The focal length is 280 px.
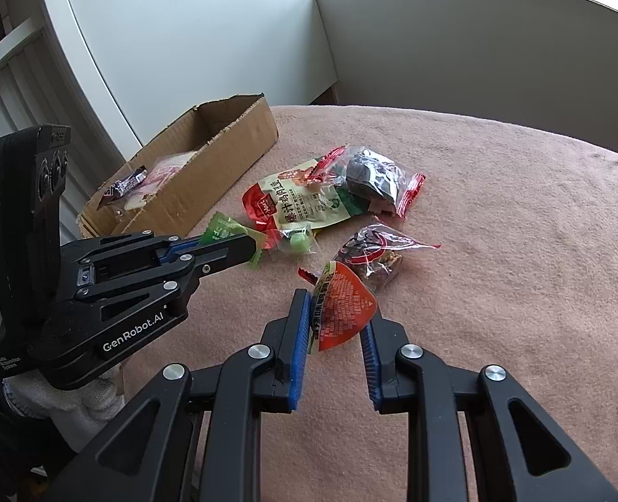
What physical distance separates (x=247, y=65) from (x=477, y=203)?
53.7 centimetres

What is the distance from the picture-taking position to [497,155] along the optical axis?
0.701ft

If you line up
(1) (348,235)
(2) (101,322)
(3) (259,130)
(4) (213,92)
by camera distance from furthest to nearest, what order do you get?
(4) (213,92)
(3) (259,130)
(1) (348,235)
(2) (101,322)

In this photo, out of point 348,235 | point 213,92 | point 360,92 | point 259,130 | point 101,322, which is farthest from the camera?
point 360,92

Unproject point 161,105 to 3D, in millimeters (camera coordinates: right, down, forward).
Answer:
(-258, -238, 381)

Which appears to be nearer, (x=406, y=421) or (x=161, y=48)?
(x=406, y=421)

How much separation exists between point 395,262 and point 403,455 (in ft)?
0.377

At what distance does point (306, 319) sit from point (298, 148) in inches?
9.77

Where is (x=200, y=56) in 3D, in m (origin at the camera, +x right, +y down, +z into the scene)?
(-0.211, -0.351, 0.398)

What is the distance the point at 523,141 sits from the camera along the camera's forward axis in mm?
213

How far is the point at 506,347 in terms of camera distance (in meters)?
0.125

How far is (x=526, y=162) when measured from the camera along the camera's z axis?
0.197 meters

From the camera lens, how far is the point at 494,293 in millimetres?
148

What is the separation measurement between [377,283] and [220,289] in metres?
0.124

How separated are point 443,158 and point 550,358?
0.199m

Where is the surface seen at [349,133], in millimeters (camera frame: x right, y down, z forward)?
(45, -135, 300)

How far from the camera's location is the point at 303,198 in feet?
0.725

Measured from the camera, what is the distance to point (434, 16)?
44.4 cm

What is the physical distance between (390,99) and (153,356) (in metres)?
0.838

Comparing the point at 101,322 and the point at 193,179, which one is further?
the point at 193,179

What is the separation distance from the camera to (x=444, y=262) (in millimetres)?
173

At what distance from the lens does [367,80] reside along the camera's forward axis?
2.305ft

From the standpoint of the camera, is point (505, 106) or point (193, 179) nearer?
point (193, 179)
